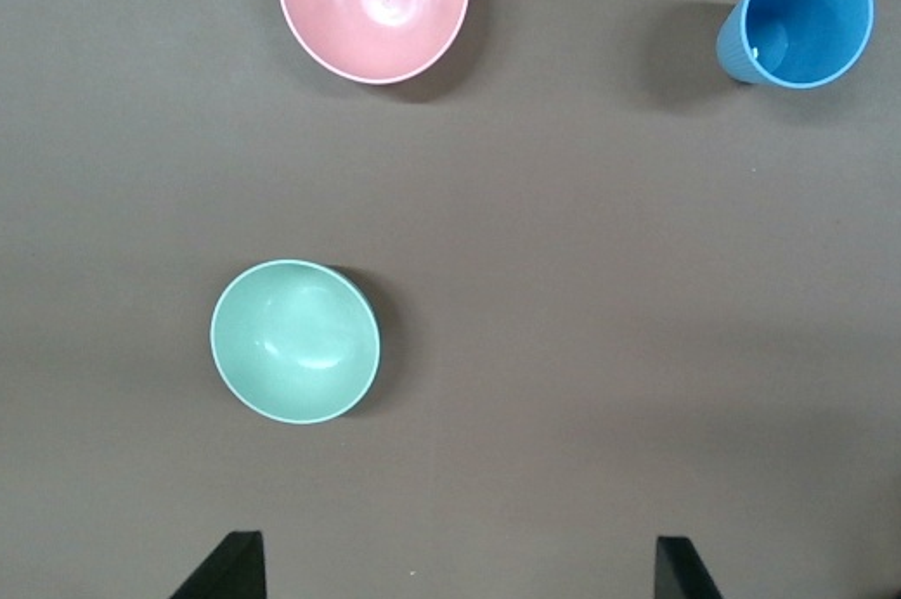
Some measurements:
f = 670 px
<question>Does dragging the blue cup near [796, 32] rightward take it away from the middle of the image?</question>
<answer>yes</answer>
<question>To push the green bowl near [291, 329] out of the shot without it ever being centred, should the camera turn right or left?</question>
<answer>right</answer>
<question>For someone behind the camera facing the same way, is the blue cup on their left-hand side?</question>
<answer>no</answer>
